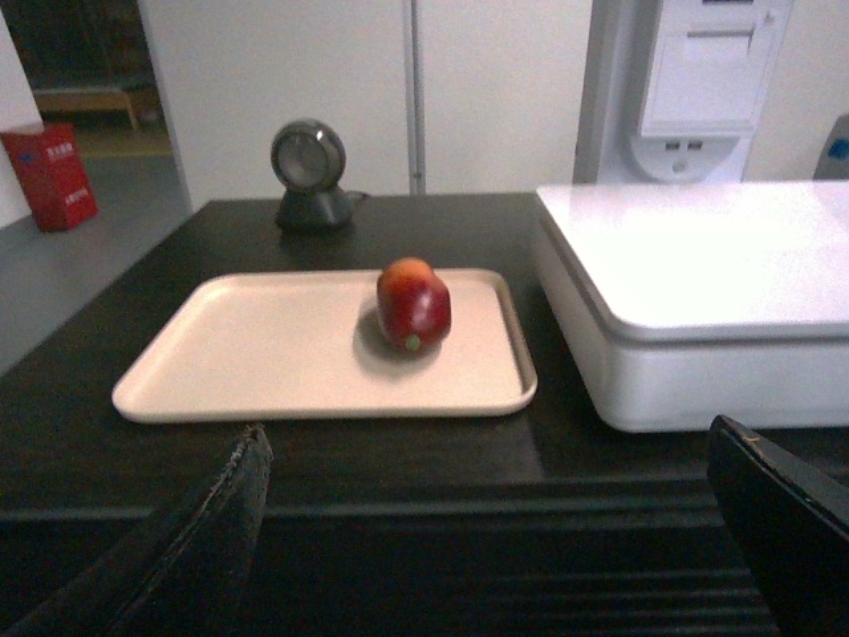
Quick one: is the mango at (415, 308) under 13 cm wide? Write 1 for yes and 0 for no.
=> 1
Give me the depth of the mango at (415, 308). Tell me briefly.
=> That's 40.2 cm.
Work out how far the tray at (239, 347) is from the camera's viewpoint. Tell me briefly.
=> Around 44.7 cm.
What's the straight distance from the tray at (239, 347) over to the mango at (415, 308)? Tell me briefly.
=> roughly 15.9 cm
